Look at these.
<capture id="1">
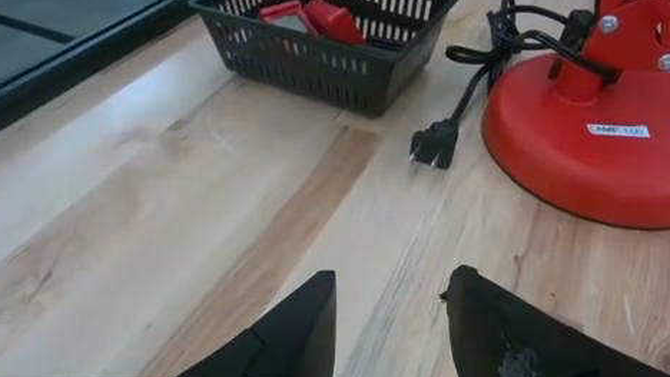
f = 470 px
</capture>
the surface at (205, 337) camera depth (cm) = 20.4
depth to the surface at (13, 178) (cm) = 27.8
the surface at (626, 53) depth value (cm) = 25.1
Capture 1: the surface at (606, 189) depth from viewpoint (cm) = 23.5
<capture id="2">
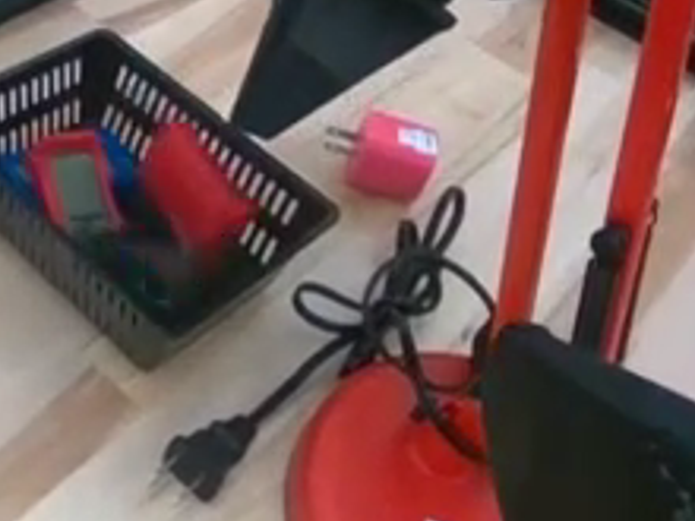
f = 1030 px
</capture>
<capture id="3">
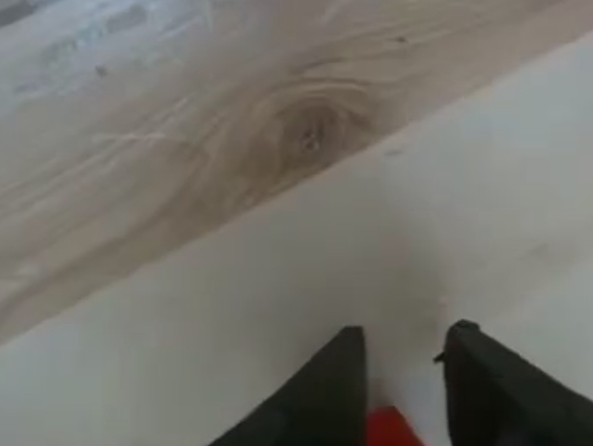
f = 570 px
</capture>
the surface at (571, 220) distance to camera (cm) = 11.6
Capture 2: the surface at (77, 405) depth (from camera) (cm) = 41.4
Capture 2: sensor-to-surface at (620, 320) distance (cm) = 35.3
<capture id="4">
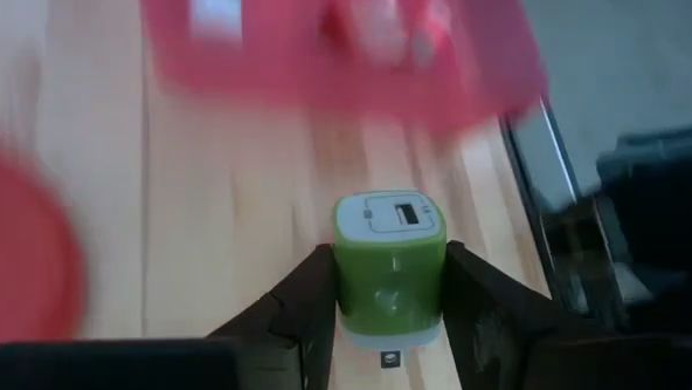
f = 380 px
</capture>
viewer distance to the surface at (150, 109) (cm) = 20.9
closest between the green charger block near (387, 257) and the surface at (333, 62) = green charger block near (387, 257)
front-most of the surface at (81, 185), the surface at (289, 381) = surface at (289, 381)
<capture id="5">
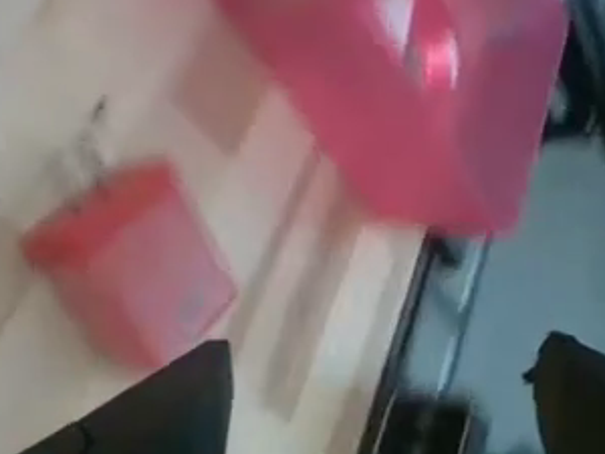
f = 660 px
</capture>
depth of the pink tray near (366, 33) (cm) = 25.1
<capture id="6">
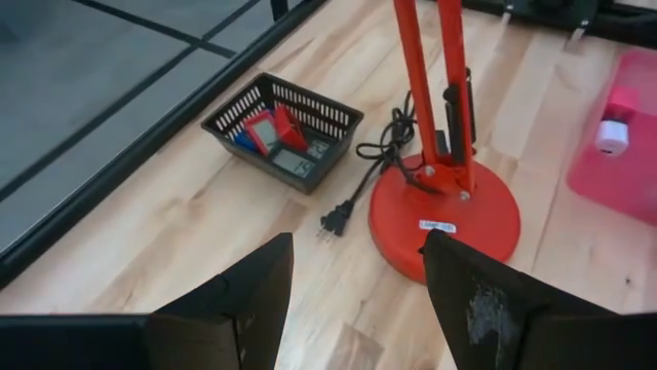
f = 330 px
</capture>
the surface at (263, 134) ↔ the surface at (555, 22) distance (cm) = 48.8
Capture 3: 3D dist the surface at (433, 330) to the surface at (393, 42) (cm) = 5.8
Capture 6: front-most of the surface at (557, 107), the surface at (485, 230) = surface at (485, 230)
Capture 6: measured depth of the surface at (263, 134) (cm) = 40.4
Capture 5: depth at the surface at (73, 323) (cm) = 21.4
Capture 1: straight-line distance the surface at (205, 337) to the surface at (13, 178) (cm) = 16.7
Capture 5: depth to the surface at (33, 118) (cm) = 20.9
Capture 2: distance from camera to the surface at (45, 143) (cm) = 45.8
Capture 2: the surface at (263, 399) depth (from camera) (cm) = 44.8
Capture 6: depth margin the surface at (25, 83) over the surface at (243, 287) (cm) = 201.4
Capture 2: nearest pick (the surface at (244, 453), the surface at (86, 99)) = surface at (244, 453)
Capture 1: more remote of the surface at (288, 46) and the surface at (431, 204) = surface at (288, 46)
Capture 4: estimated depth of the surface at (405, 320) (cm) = 9.6
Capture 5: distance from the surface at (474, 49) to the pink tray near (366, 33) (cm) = 20.7
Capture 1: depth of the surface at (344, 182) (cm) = 27.1
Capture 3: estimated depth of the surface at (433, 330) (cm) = 11.6
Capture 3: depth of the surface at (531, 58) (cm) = 10.9
